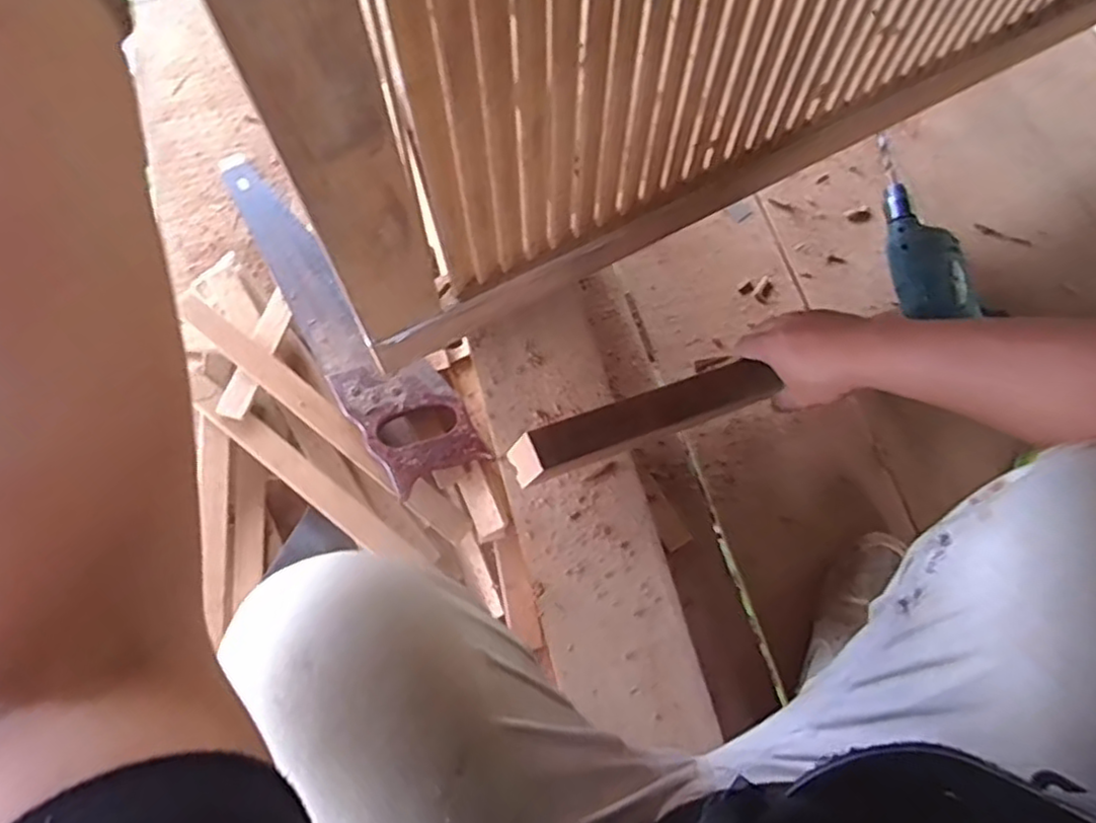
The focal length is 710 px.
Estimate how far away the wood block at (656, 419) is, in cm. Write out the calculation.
Edges: (511, 465), (772, 370)
Real size ~ 24.2 cm
Apparent size = sqrt((772 - 511)**2 + (465 - 370)**2) = 278 px
Distance from the camera = focal length * real size / apparent size = 710 * 24.2 / 278 = 61.8 cm
